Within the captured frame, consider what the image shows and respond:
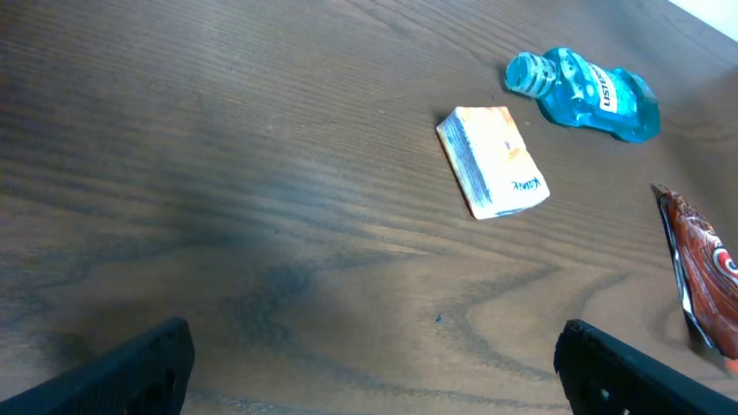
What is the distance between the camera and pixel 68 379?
0.065m

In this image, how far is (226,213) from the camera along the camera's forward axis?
6.95 inches

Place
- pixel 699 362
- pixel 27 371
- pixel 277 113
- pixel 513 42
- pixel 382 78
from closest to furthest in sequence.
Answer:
1. pixel 27 371
2. pixel 277 113
3. pixel 382 78
4. pixel 699 362
5. pixel 513 42

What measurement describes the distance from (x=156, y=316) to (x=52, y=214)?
2.25 inches

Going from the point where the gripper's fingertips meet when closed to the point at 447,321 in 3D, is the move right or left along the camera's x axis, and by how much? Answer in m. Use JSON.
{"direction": "right", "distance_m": 0.043}

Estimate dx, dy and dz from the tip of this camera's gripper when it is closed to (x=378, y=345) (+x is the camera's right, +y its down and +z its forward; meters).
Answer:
(0.005, 0.034, 0.089)

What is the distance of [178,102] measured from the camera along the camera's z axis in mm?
188

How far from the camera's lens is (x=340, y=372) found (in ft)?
0.561

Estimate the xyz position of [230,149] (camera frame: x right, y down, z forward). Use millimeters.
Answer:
(-72, -30, 190)

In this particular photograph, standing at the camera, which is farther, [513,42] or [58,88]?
[513,42]

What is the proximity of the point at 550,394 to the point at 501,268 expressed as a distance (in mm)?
78

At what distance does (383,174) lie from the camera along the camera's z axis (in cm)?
22.7

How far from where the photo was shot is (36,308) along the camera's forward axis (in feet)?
0.439

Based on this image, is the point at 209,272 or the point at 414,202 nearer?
the point at 209,272

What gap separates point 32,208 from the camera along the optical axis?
0.145m

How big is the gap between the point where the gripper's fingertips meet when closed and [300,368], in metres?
0.084

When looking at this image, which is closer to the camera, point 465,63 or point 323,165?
point 323,165

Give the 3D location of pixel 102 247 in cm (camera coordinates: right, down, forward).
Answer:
(-10.9, 1.6, 15.0)

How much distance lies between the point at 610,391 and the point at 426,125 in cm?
21.1

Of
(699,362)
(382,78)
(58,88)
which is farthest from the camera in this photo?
(699,362)

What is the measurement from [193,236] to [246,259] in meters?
0.025

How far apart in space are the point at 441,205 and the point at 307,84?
0.112m

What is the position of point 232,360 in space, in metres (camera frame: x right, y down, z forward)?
(-0.058, 0.063, 0.154)

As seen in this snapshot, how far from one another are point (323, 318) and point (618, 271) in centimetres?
24.6

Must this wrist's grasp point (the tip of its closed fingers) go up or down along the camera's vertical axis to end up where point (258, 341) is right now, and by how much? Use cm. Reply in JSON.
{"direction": "down", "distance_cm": 2.4}

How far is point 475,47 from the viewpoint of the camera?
0.327 meters

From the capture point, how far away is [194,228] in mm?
168
